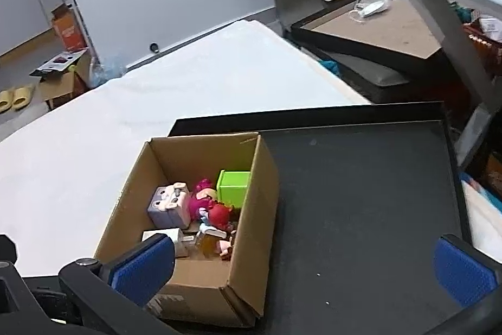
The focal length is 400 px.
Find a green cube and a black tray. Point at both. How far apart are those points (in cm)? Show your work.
Green cube: at (232, 182), depth: about 47.4 cm
Black tray: at (371, 191), depth: about 50.7 cm
Offset across the image: about 17.1 cm
Depth offset = 50.7 - 47.4 = 3.3 cm
Distance = sqrt(offset across the image^2 + depth offset^2) = sqrt(17.1^2 + 3.3^2) = 17.4 cm
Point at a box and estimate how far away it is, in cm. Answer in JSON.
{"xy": [214, 292], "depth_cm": 32.8}
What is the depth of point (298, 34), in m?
0.874
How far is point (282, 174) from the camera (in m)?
0.554
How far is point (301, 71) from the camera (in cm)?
74.9
